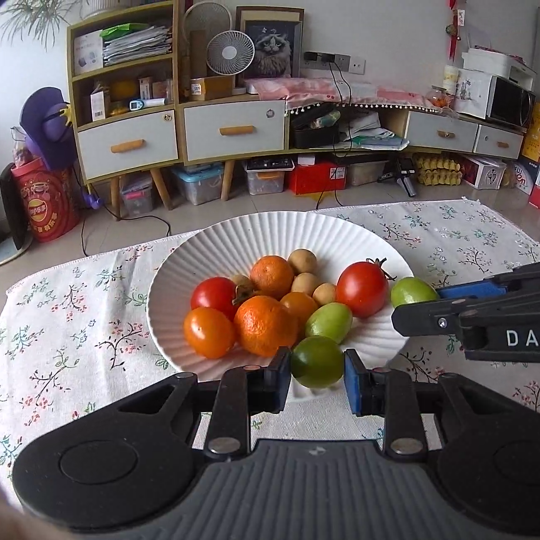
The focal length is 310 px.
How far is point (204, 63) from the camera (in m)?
0.864
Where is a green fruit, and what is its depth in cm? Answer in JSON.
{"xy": [317, 362], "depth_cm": 14.8}
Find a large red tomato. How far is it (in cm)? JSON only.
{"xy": [362, 289], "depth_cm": 21.4}
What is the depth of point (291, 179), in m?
1.211
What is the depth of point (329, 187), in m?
1.255
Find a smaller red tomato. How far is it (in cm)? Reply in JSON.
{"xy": [213, 296], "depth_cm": 20.6}
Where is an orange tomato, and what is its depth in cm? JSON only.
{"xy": [209, 332], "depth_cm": 17.9}
